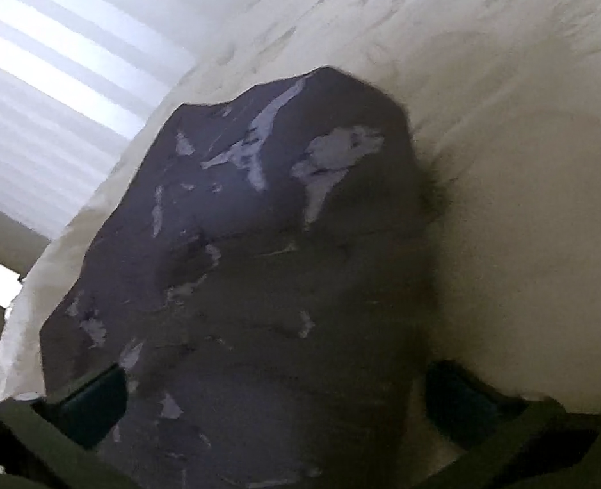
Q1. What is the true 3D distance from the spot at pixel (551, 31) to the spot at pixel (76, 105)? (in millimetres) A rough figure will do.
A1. about 1453 millimetres

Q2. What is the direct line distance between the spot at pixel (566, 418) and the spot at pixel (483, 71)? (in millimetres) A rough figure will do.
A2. about 147 millimetres

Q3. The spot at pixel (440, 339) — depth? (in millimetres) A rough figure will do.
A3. about 131 millimetres

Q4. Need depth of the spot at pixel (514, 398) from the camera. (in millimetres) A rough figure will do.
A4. about 97 millimetres

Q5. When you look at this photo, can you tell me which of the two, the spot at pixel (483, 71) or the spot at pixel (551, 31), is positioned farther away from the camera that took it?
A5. the spot at pixel (483, 71)

